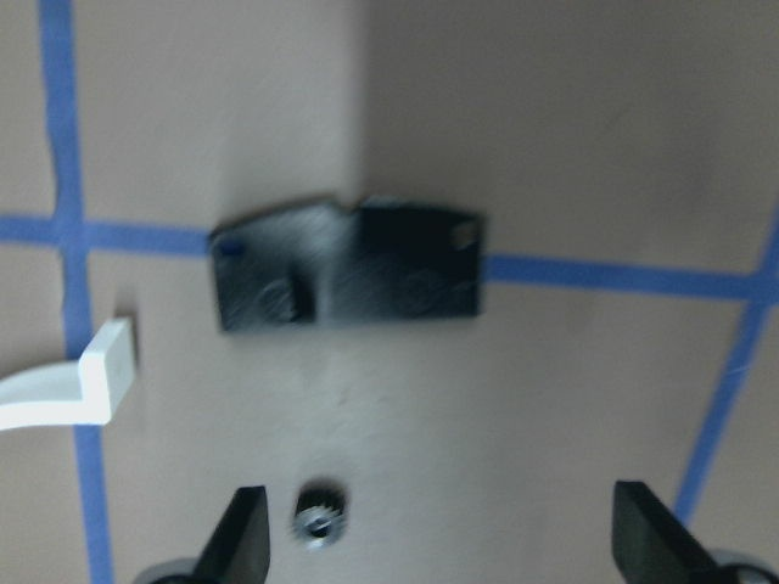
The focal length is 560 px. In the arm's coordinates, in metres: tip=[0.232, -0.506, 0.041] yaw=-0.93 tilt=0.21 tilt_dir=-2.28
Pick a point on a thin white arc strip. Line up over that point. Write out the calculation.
Thin white arc strip: pixel (71, 392)
Spot straight below the gripper: (419, 399)
Error right in the image: about -0.116 m
Error up in the image: about 0.019 m
Image right, in the arm's axes = (cos(yaw), sin(yaw)) = (cos(-0.93), sin(-0.93)) = (0.598, -0.802)
Image up, in the arm's axes = (-sin(yaw), cos(yaw)) = (0.802, 0.598)
Move = error right * image right + error up * image up = -0.116 * (0.598, -0.802) + 0.019 * (0.802, 0.598) = (-0.054, 0.104) m
Goal = tip + move = (0.232, -0.506) + (-0.054, 0.104) = (0.178, -0.402) m
Length of the move = sqrt((-0.054)^2 + 0.104^2) = 0.117 m
Already lined up (within 0.02 m)? 0.117 >= 0.02, so no
